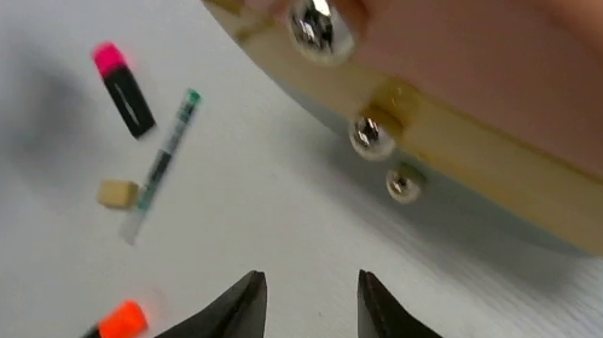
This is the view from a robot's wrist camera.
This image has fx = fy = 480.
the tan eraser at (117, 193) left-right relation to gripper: Left
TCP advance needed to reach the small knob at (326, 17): 4 centimetres
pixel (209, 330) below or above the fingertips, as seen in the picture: Below
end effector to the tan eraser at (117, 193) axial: 20 centimetres
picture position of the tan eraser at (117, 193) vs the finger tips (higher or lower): Higher
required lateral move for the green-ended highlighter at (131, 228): Left
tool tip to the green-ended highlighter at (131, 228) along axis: 18 centimetres
